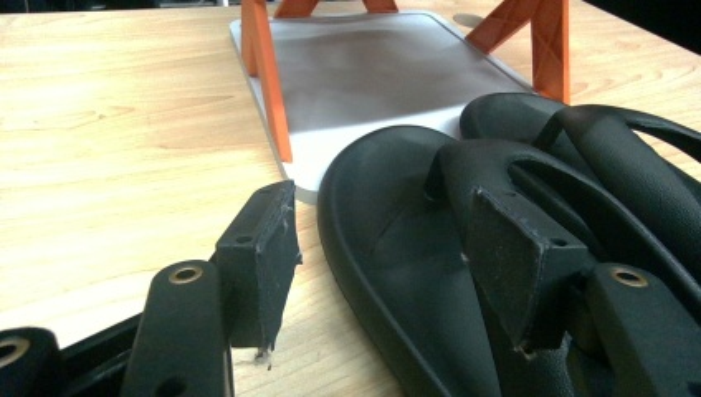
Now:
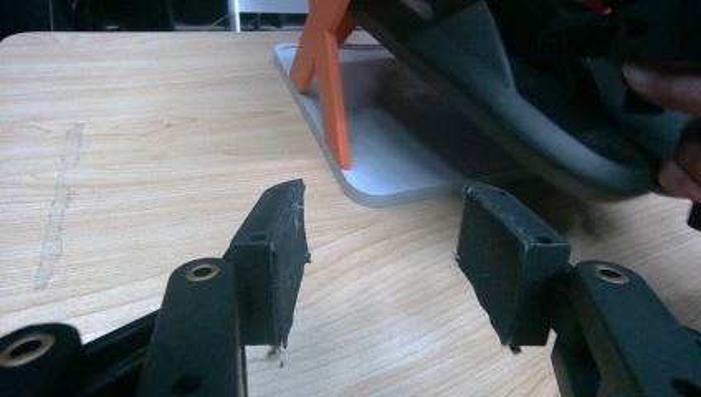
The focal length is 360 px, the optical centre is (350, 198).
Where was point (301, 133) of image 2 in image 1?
[249, 120]
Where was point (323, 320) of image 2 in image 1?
hidden
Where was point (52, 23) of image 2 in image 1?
[26, 6]
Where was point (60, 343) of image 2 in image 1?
on the gripper
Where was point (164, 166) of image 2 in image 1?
[89, 164]
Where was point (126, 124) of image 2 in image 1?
[53, 117]
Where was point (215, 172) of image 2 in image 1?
[145, 169]
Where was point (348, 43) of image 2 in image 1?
[315, 16]
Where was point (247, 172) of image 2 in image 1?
[181, 168]
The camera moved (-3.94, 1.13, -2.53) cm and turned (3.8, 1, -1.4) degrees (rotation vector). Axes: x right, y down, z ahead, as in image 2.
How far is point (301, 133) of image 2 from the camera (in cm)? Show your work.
Same point in image 1: (249, 120)
Lens distortion: small
Corrected for the turn = (249, 120) rotated by (-3.8, -1, 1.4) degrees = (245, 142)
Parallax in x = 245 - 301 = -56 px
Pixels from centre = 245 - 350 = -105 px
Depth = (focal length * move right - pixels from centre * move ahead) / parallax = (360 * (-3.94) - (-105) * (-2.53)) / (-56) = (-1418.4 - 265.65) / (-56) = -1684.05 / (-56) = 30.1 cm
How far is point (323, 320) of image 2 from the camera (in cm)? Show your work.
Same point in image 1: hidden, so can't triangulate
Estimated depth ≈ 18.0 cm
